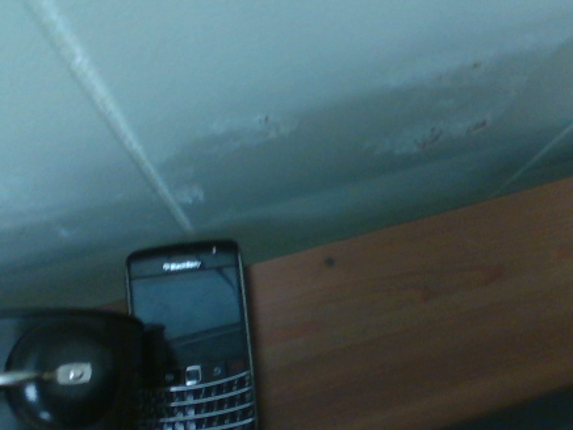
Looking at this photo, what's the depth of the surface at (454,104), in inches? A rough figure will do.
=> 14 in
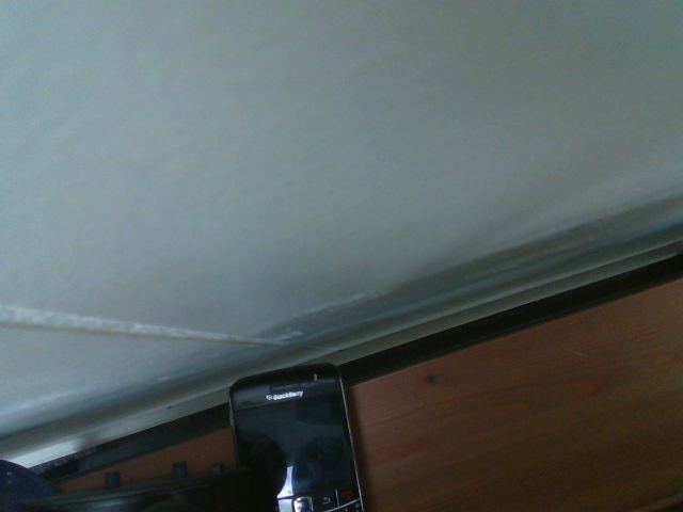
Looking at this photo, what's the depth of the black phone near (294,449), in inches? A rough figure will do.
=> 13 in
